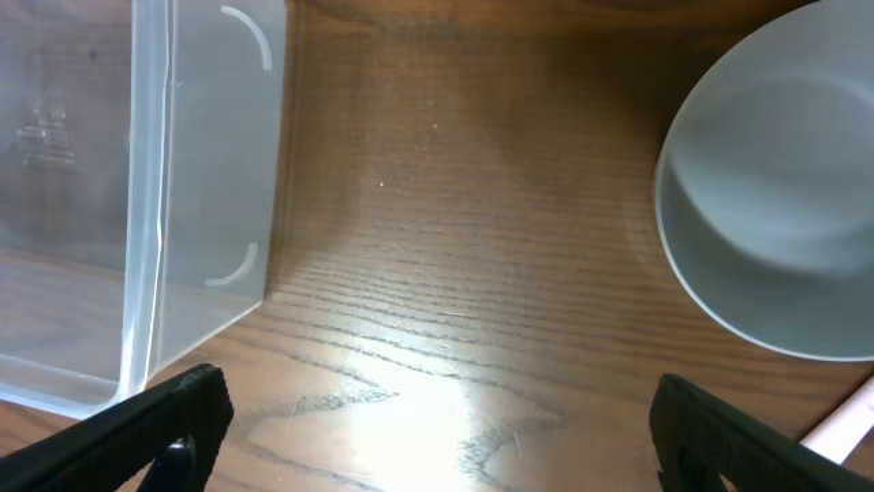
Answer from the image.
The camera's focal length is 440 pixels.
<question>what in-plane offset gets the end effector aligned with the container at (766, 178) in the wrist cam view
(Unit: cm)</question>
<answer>To center the container at (766, 178) on the tool axis, the gripper moves 14.1cm to the right and 1.9cm up.</answer>
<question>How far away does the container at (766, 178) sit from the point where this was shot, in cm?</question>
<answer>Seen from the camera, the container at (766, 178) lies at a depth of 18.7cm.</answer>
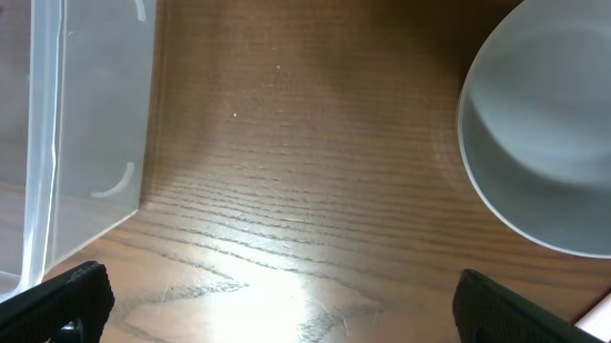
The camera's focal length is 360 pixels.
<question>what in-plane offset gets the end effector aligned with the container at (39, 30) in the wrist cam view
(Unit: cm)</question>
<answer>To center the container at (39, 30) on the tool axis, the gripper moves 9.7cm to the left and 6.0cm up.</answer>
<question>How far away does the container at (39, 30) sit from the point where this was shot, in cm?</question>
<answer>Seen from the camera, the container at (39, 30) lies at a depth of 14.5cm.</answer>
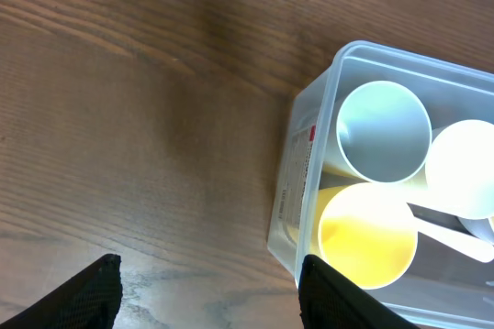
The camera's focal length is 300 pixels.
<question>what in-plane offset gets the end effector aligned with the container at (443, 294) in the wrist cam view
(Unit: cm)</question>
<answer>To center the container at (443, 294) on the tool axis, the gripper moves 25.3cm to the right and 18.8cm down.</answer>
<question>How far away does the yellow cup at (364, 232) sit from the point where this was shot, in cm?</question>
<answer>Seen from the camera, the yellow cup at (364, 232) lies at a depth of 25.2cm.</answer>
